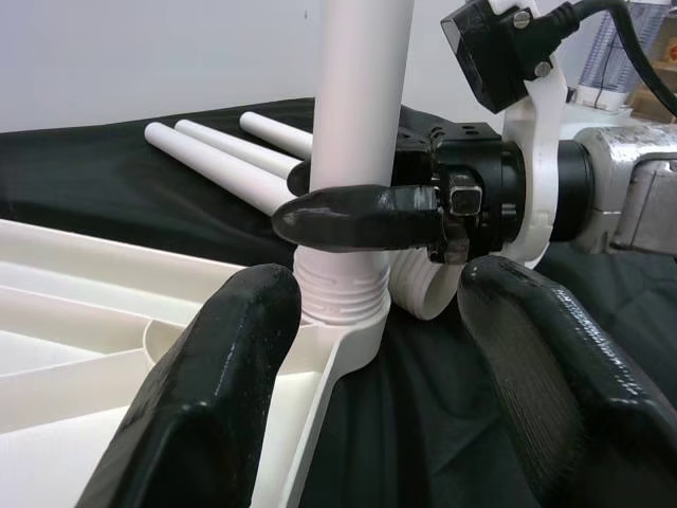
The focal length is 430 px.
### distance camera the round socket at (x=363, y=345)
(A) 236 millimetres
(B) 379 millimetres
(A) 236 millimetres

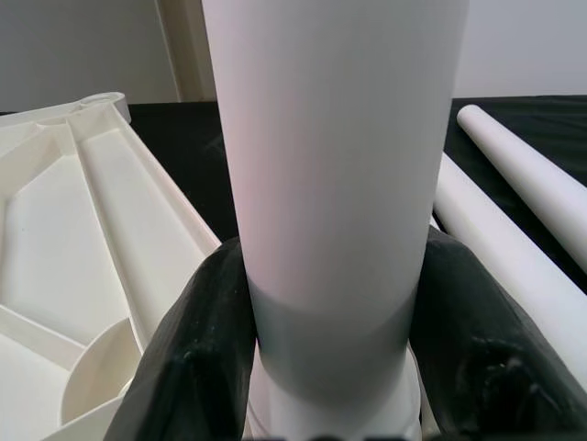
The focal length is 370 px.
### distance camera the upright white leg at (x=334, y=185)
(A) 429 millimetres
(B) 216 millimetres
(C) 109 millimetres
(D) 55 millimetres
(D) 55 millimetres

